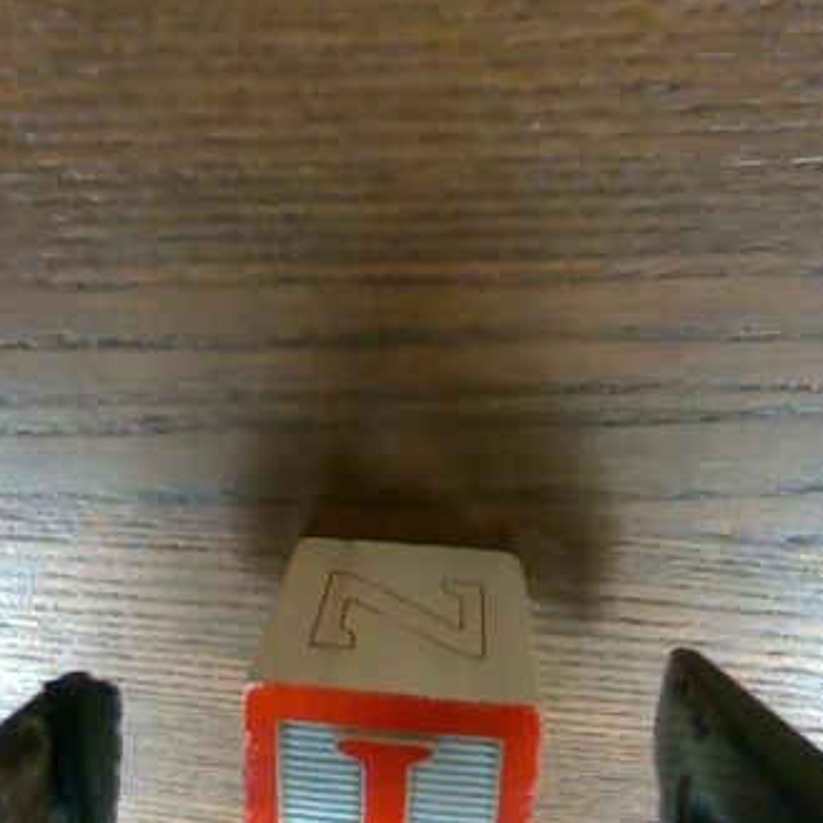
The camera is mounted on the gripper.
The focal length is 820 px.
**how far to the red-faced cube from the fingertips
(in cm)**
1.8 cm.

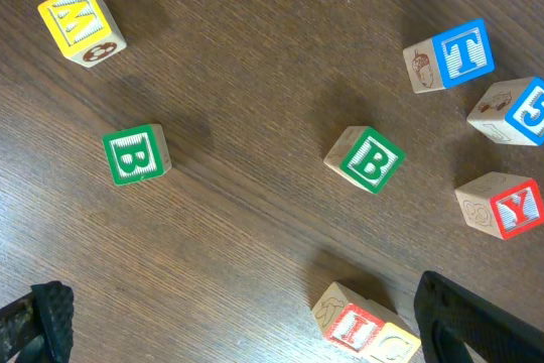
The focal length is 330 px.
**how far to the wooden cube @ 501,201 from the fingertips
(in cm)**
19.7 cm.

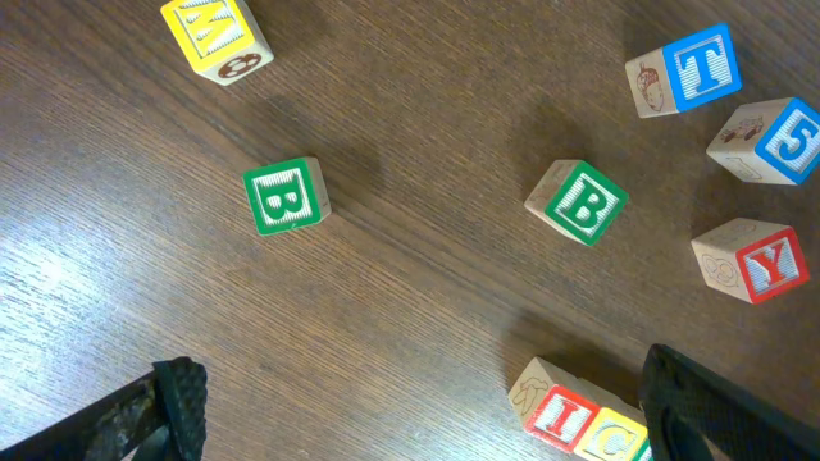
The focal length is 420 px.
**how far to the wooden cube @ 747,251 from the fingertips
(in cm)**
19.6 cm.

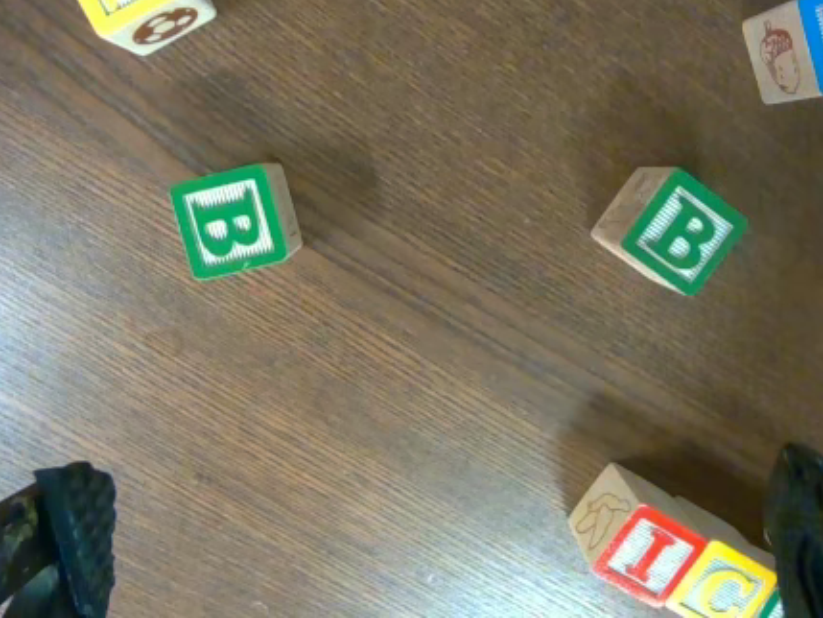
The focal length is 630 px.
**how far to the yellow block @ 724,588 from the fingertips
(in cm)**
17.5 cm.

